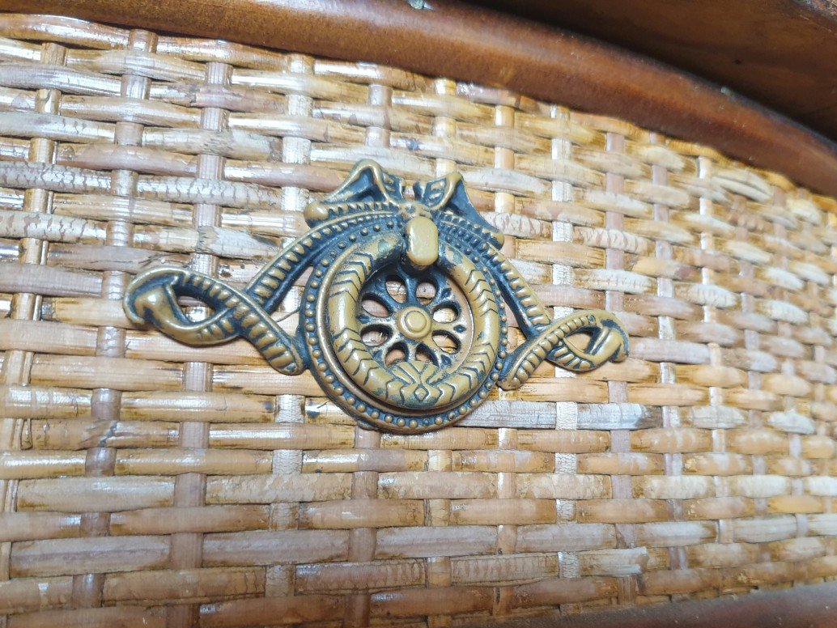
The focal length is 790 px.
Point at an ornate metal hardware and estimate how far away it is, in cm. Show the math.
Pixel: (388, 304)
Edge pixels: (132, 281), (626, 335)
Span in pixels = sqrt((626 - 132)**2 + (335 - 281)**2) = 497 px
Actual span ~ 10.0 cm
Distance = focal length * actual span / span in pixels = 790 * 10.0 / 497 = 15.9 cm
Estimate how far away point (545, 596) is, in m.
0.17
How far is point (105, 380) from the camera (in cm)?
14.6
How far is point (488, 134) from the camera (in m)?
0.17
